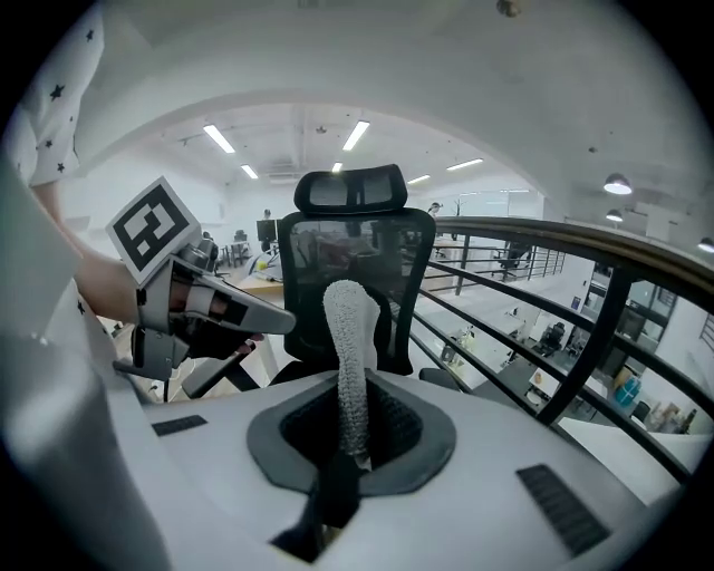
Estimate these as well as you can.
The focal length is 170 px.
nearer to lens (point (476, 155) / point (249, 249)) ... point (476, 155)
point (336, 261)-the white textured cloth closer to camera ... white textured cloth
